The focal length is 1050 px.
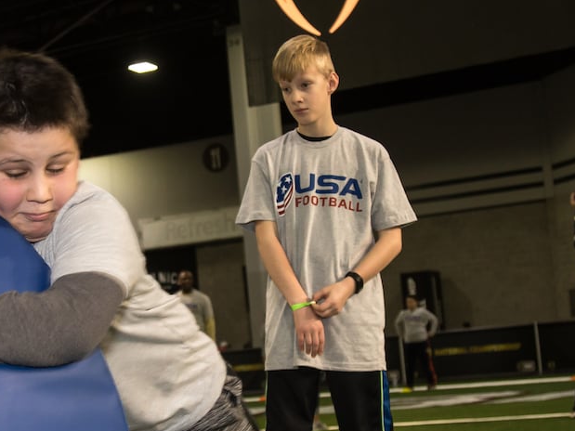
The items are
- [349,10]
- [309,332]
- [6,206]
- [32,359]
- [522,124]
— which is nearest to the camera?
[32,359]

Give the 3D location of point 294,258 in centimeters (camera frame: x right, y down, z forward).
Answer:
(2, 14, 334)

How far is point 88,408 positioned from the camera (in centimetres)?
158

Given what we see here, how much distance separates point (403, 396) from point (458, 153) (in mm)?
9599

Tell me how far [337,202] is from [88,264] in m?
1.75

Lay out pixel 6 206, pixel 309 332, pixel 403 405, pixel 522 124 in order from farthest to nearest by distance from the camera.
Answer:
1. pixel 522 124
2. pixel 403 405
3. pixel 309 332
4. pixel 6 206

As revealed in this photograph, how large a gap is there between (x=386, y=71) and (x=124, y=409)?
5052 mm

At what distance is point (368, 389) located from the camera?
3.17 m

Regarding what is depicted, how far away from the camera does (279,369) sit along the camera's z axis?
3228mm

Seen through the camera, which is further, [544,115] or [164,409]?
[544,115]

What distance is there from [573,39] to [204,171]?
15855 mm

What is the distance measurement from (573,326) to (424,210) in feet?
22.3

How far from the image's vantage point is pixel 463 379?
1518 centimetres

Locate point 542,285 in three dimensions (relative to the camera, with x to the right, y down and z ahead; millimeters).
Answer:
(4839, 1358, 20490)

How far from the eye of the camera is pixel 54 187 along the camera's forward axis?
1.78 m

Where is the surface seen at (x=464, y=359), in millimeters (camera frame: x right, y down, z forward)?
(2578, 2107, 15529)

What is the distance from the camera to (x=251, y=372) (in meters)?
15.2

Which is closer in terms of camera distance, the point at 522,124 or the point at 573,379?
the point at 573,379

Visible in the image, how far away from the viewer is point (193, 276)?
2240cm

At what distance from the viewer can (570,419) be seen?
7.49 metres

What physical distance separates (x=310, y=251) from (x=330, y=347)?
1.06 ft

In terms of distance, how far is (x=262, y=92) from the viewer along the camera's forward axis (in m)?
6.90

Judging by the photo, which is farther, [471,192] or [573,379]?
[471,192]
